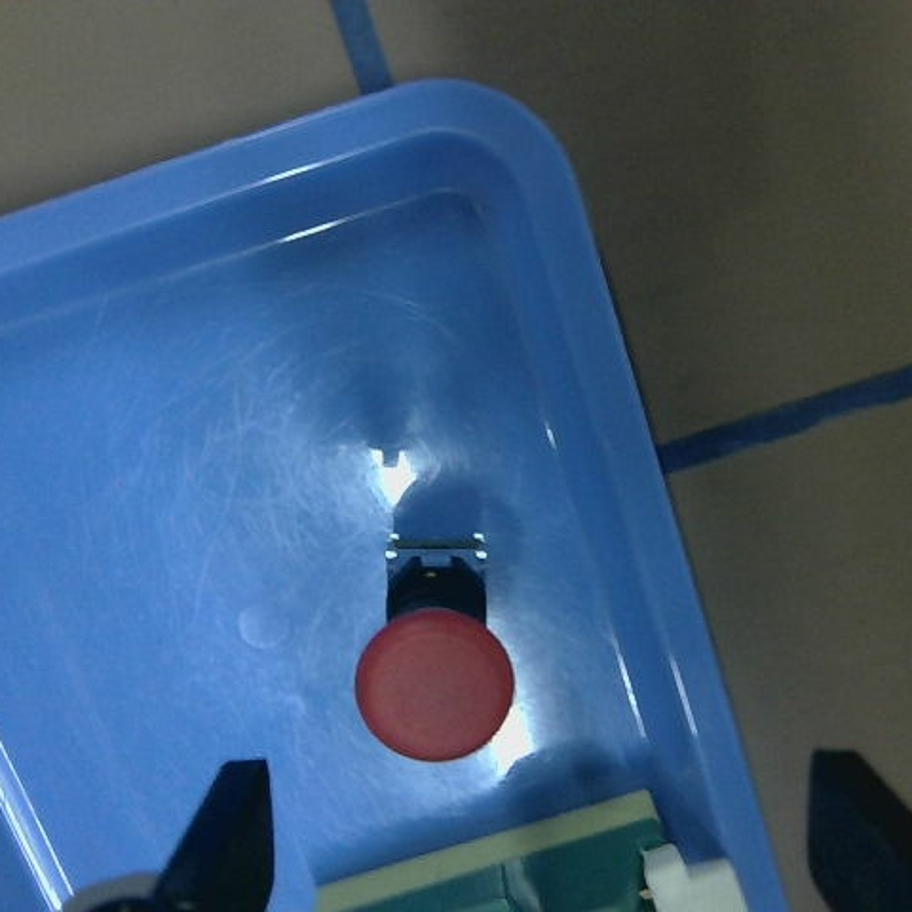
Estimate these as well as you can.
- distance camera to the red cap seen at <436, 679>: 21 centimetres
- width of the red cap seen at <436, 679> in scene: 4 centimetres
